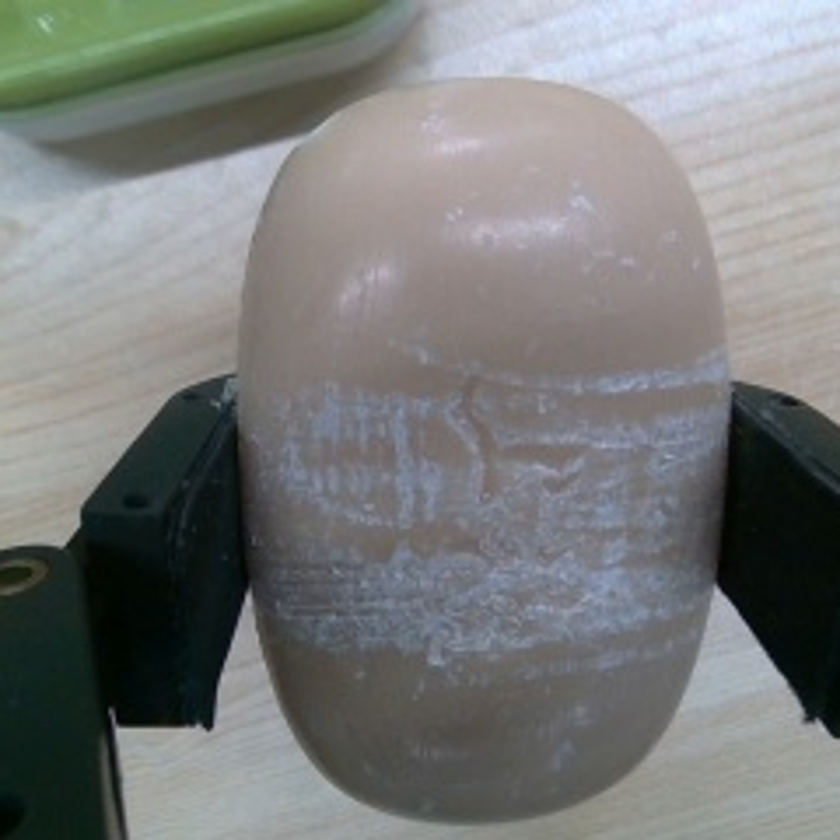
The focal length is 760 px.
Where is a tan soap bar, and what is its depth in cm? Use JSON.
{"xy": [481, 358], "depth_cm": 6.8}
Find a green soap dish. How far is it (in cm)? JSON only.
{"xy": [61, 68], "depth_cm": 11.4}
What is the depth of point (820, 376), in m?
0.164
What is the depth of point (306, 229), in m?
0.070
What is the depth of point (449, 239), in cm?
6.6
